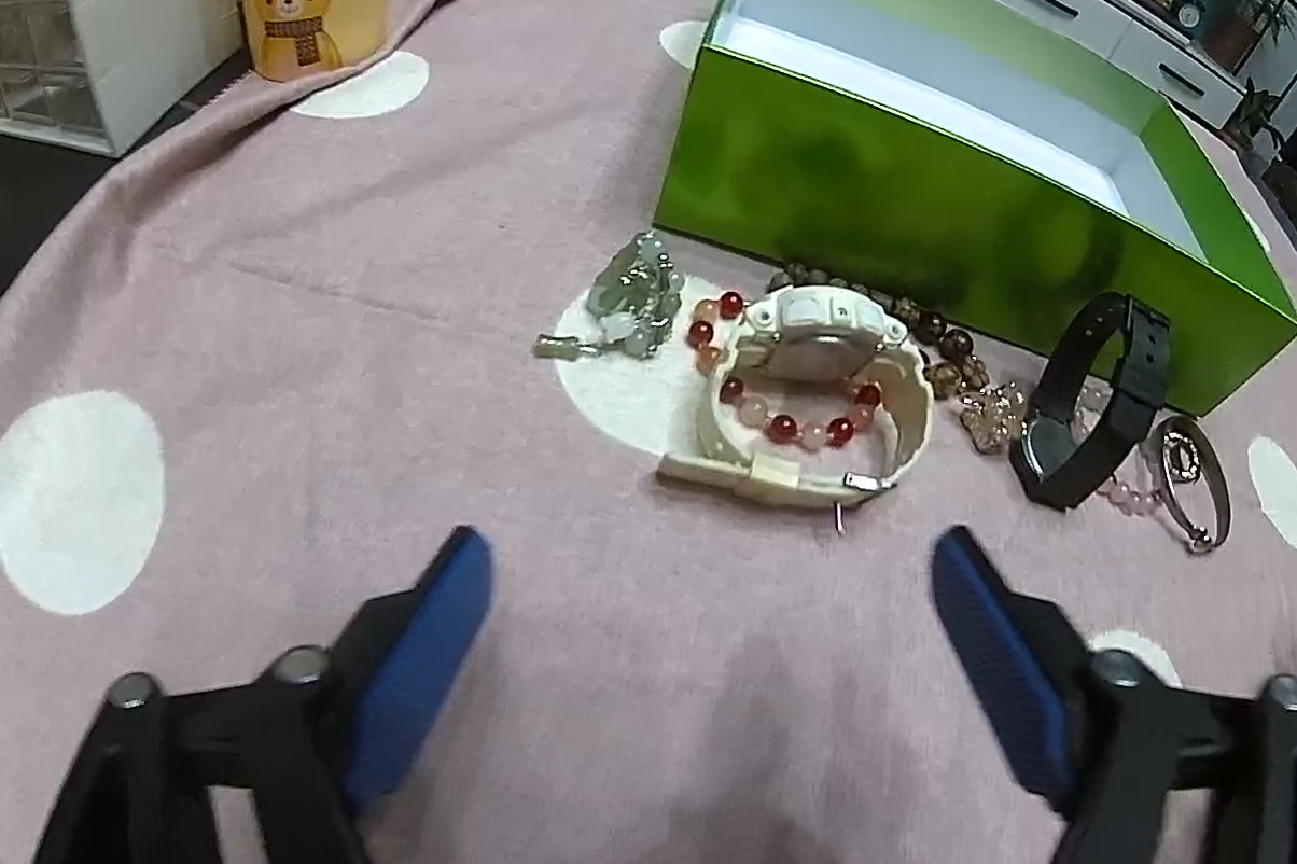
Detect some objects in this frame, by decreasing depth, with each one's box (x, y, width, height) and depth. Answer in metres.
silver bangle bracelet: [1154, 415, 77, 140], 0.237 m
black wristwatch: [1010, 292, 160, 218], 0.192 m
red bead bracelet: [685, 291, 197, 161], 0.192 m
white wristwatch: [658, 285, 276, 222], 0.177 m

